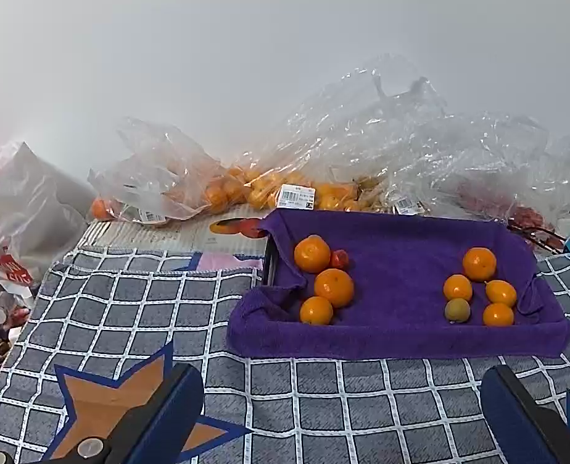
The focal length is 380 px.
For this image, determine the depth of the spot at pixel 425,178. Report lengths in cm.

around 49.4 cm

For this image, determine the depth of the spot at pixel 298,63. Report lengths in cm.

around 53.5 cm

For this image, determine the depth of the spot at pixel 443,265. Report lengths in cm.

around 44.5 cm

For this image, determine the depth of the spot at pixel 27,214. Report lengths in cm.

around 49.5 cm

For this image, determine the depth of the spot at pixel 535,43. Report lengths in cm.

around 48.3 cm

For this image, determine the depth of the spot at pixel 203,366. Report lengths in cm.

around 32.0 cm

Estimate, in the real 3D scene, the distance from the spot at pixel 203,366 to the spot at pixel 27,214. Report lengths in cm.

around 40.5 cm

